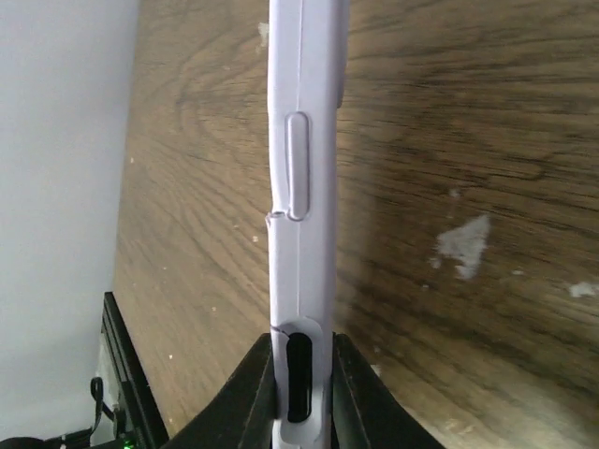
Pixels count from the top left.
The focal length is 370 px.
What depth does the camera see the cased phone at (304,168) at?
2.5 in
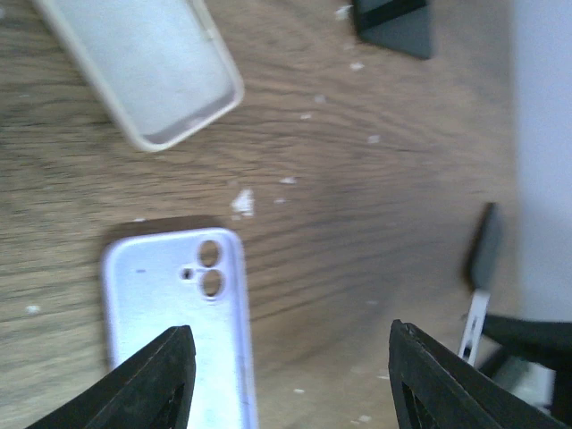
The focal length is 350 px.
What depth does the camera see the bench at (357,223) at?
12.2 in
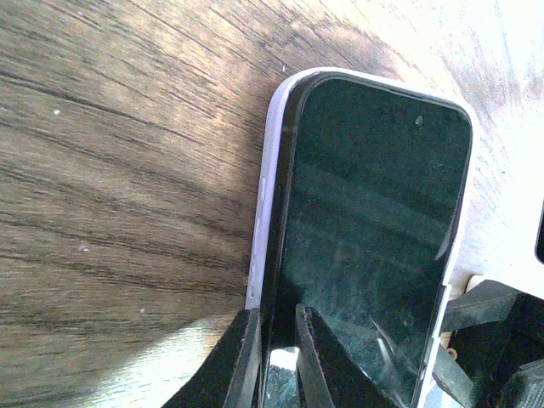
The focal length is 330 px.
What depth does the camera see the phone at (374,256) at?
4.3 in
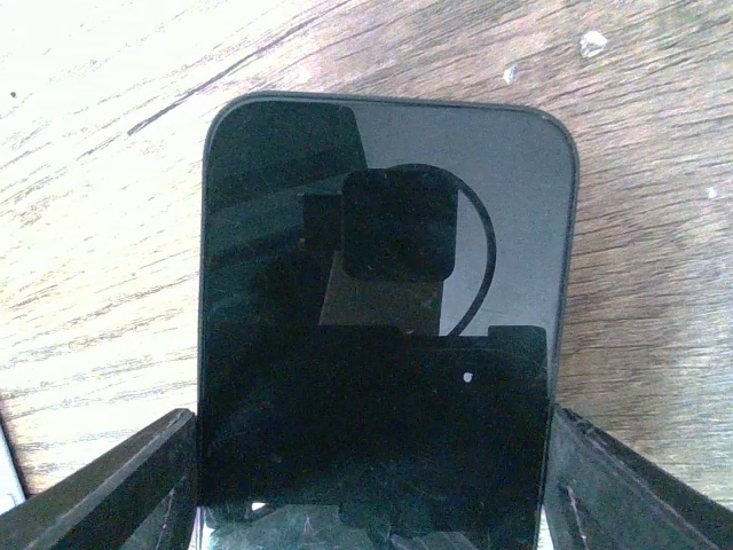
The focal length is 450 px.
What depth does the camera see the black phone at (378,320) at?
3.4 in
